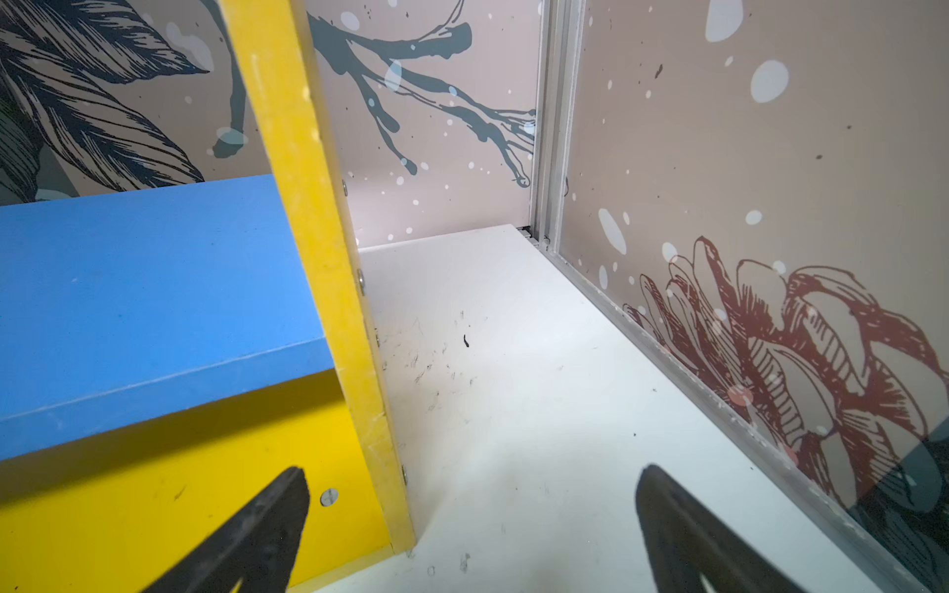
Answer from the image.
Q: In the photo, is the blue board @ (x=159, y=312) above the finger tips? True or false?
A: True.
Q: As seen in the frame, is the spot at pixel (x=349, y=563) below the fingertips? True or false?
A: True.
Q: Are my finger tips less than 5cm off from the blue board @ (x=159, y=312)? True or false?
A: False.
